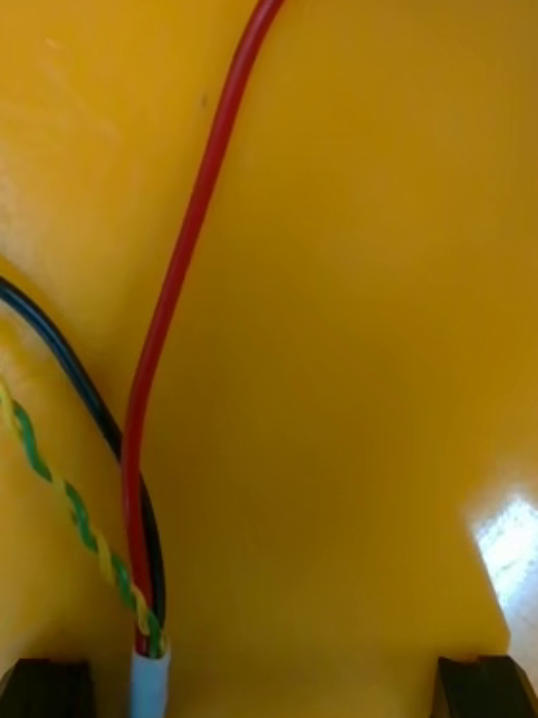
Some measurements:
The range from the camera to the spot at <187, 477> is 88 mm.
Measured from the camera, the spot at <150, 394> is 83 mm away.
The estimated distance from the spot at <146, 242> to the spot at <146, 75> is 16 mm.
